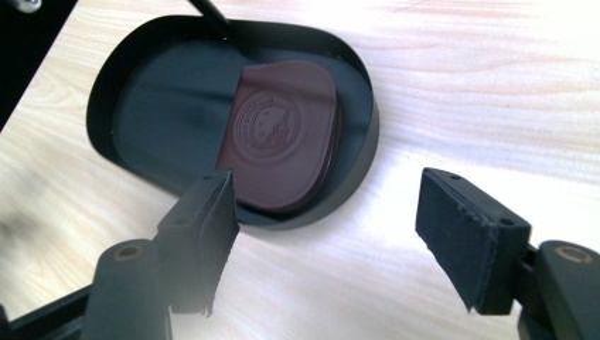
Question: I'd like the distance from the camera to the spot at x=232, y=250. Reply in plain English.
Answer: The distance between the lens and the spot at x=232, y=250 is 23.2 centimetres.

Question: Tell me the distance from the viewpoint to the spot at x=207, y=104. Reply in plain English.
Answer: The range from the camera to the spot at x=207, y=104 is 28.4 centimetres.

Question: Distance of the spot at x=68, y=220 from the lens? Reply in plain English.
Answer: Relative to the camera, the spot at x=68, y=220 sits at a depth of 31.5 centimetres.

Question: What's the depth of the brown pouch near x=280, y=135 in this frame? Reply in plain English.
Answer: The brown pouch near x=280, y=135 is at a depth of 21.1 centimetres.

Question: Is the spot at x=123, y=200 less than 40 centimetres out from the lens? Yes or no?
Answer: Yes.

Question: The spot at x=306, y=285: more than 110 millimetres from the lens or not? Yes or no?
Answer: Yes.

